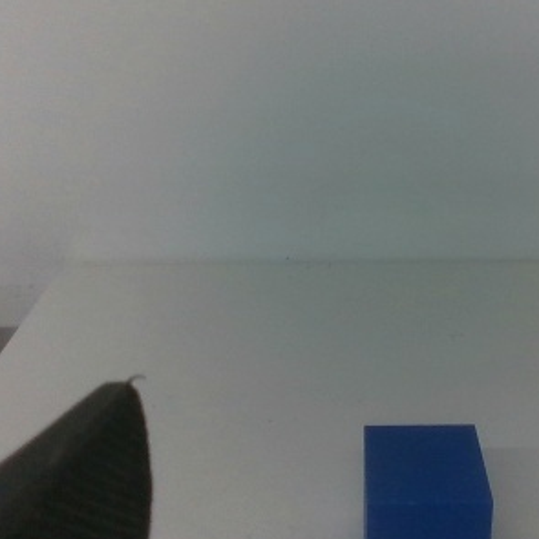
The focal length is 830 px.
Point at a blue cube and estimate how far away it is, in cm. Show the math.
Position in the image: (426, 485)
Opposite edges: (364, 487), (488, 487)
Span in the image = 488 - 364 = 124 px
True span ~ 5.0 cm
Distance = focal length * true span / span in the image = 830 * 5.0 / 124 = 33.5 cm
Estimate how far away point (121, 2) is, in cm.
57.2
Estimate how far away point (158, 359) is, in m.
0.518
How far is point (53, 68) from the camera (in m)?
0.589
